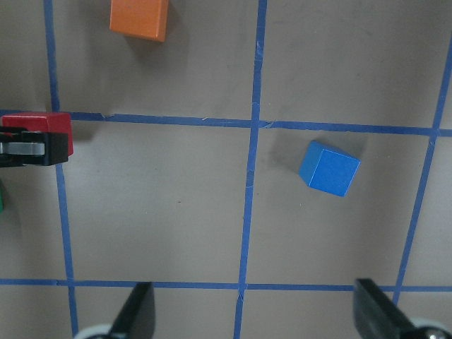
Prompt: Tell me how wide the blue block is. No need to be exact. It may not be in the frame, in which case answer "N/A".
Response: 67 mm

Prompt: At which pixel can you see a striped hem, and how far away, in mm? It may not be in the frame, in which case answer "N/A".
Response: N/A

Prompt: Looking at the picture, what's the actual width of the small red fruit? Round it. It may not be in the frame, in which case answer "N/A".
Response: N/A

